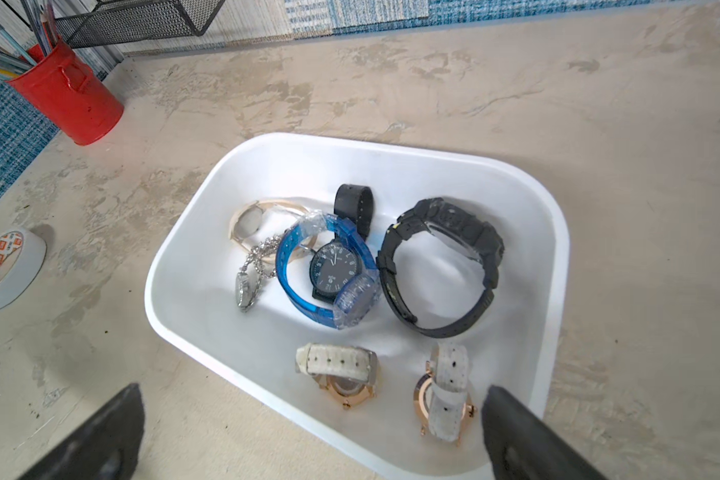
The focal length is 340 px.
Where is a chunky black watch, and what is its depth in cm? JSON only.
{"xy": [433, 215], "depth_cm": 21.7}
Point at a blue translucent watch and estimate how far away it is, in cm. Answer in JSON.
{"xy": [358, 294], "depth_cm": 22.0}
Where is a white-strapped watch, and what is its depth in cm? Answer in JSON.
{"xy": [338, 366], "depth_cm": 17.8}
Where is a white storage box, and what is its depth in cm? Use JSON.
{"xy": [246, 345], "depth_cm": 26.5}
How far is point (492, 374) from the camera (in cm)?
20.5
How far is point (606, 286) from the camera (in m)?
0.211
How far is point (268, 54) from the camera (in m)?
0.495
